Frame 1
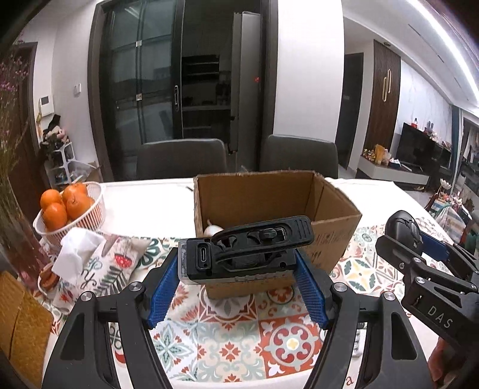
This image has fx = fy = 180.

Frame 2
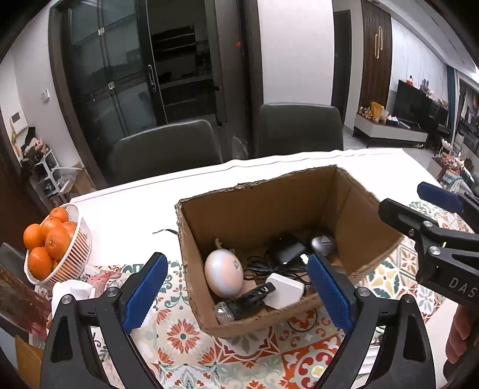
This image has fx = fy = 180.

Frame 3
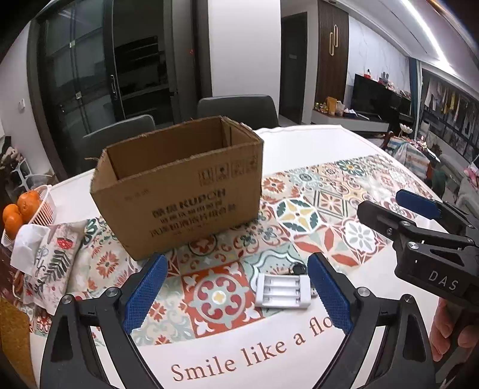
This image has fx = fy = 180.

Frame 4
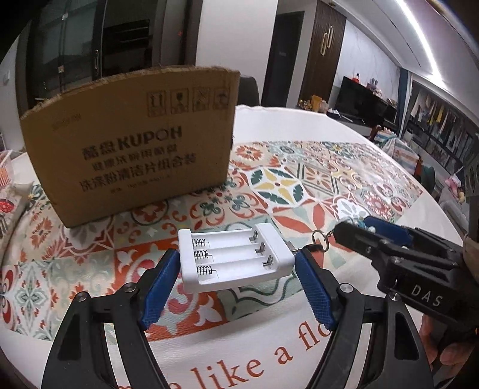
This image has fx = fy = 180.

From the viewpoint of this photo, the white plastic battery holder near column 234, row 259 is 0.119 meters away.
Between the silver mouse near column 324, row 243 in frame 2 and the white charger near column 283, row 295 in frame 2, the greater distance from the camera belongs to the silver mouse.
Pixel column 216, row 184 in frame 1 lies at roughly 0.308 meters from the camera.
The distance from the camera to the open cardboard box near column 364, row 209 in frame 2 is 0.203 meters.
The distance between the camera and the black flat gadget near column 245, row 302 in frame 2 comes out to 0.197 meters.
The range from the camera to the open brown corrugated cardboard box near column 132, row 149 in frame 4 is 0.148 meters.
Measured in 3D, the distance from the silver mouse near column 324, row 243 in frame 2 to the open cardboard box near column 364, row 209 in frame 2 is 0.095 meters.
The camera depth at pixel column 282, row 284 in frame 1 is 0.277 meters.
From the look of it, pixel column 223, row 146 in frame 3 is 0.358 meters from the camera.
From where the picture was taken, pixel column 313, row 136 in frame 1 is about 1.360 meters away.
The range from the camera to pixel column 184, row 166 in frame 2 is 0.563 meters.
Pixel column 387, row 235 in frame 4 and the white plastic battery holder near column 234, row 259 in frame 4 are 0.147 meters apart.
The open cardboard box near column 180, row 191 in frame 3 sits 0.215 meters from the camera.
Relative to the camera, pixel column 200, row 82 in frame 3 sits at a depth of 1.180 meters.
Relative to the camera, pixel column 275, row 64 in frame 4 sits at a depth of 2.551 meters.
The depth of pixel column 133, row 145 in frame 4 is 0.146 meters.
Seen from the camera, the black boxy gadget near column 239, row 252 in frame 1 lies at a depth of 0.082 meters.
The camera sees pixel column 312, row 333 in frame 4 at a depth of 0.121 meters.
